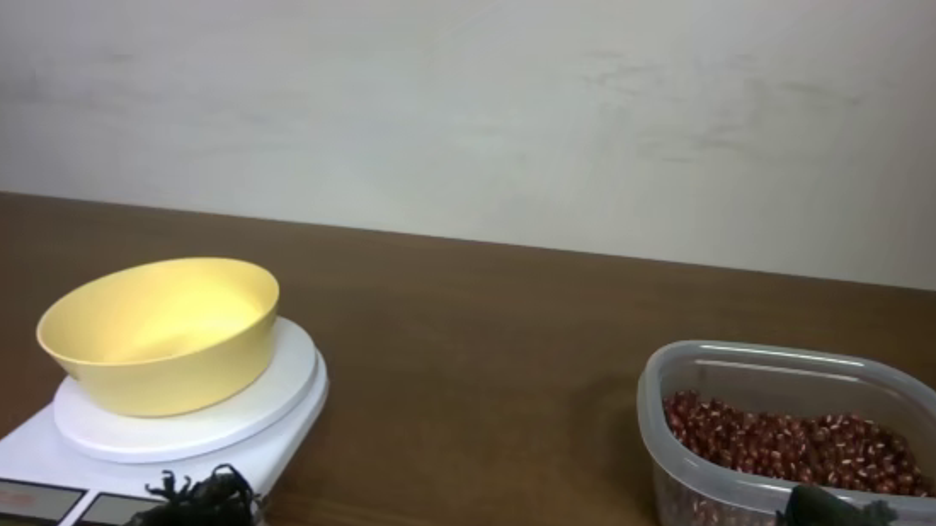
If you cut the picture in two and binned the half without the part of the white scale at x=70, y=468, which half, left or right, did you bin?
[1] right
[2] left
1

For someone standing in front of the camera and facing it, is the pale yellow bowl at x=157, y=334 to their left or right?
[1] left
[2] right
2

